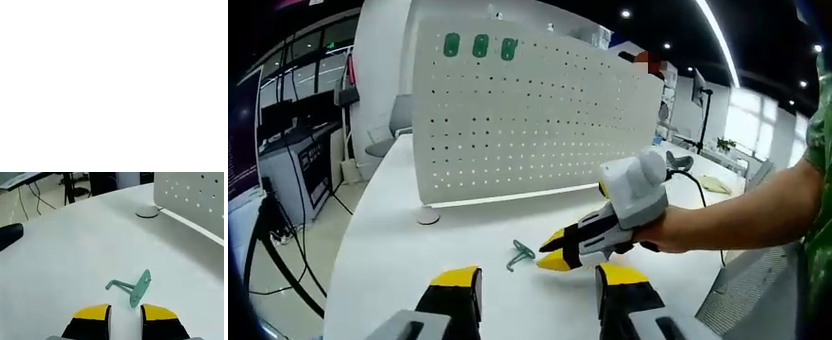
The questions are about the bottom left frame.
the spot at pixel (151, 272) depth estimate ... 17.6cm.
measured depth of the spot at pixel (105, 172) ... 210.8cm.
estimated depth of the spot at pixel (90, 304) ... 15.1cm.
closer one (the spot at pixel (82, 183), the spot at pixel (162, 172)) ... The spot at pixel (162, 172).
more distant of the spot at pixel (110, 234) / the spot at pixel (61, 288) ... The spot at pixel (110, 234).
